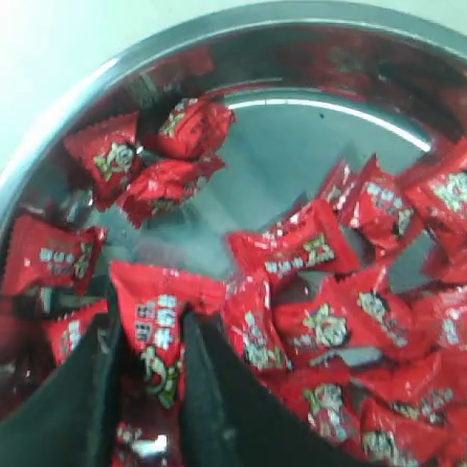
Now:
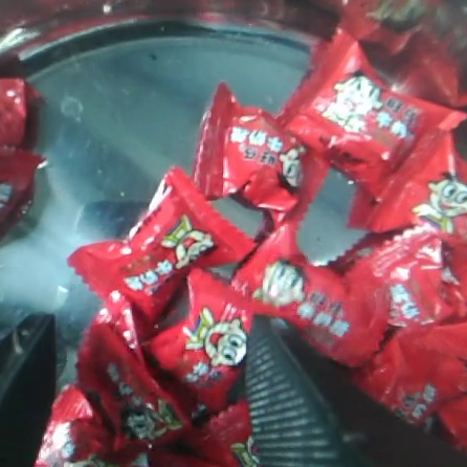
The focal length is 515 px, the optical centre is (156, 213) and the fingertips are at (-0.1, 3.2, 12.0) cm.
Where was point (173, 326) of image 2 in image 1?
[292, 304]
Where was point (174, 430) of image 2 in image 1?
[277, 368]
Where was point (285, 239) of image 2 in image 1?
[382, 269]
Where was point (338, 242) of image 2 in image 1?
[411, 281]
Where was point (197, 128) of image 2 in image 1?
[334, 175]
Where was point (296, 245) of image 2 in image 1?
[387, 275]
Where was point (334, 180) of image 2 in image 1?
[423, 238]
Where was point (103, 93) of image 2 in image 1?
[277, 132]
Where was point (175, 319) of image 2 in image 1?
[292, 300]
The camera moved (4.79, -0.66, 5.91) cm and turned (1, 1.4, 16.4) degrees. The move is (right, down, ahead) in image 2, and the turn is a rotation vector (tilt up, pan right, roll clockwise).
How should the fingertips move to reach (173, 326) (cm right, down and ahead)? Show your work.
Same point in image 1: (292, 304)
Lens distortion: small
With the camera's turn undone = (292, 304) rotated by (-1, -1.4, -16.4) degrees = (300, 272)
Parallax in x = 300 - 173 = 127 px
Pixels from centre = 300 - 156 = 144 px
Depth = (focal length × move right - pixels from centre × move ahead) / parallax = (515 × 4.79 - 144 × 5.91) / 127 = (2466.85 - 851.04) / 127 = 1615.81 / 127 = 12.7 cm
Right of the camera = (x - centre x) × depth / focal length = (173 - 156) × 12.7 / 515 = 0.4 cm
Down from the camera = (y - centre y) × depth / focal length = (326 - 213) × 12.7 / 515 = 2.8 cm
Offset = (right, down, depth) - fingertips = (0.4, 2.8, 12.7) - (-0.1, 3.2, 12.0) = (0.5, -0.4, 0.7) cm
Would closing now pinch that exact spot? maybe
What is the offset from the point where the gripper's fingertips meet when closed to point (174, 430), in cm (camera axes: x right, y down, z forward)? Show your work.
Same point in image 1: (277, 368)
Lens distortion: small
With the camera's turn undone = (277, 368) rotated by (-1, -1.4, -16.4) degrees = (304, 338)
Parallax in x = 304 - 174 = 130 px
Pixels from centre = 304 - 156 = 148 px
Depth = (focal length × move right - pixels from centre × move ahead) / parallax = (515 × 4.79 - 148 × 5.91) / 130 = (2466.85 - 874.68) / 130 = 1592.17 / 130 = 12.2 cm
Right of the camera = (x - centre x) × depth / focal length = (174 - 156) × 12.2 / 515 = 0.4 cm
Down from the camera = (y - centre y) × depth / focal length = (430 - 213) × 12.2 / 515 = 5.1 cm
Offset = (right, down, depth) - fingertips = (0.4, 5.1, 12.2) - (-0.1, 3.2, 12.0) = (0.5, 1.9, 0.2) cm
Would closing now pinch that exact spot? no
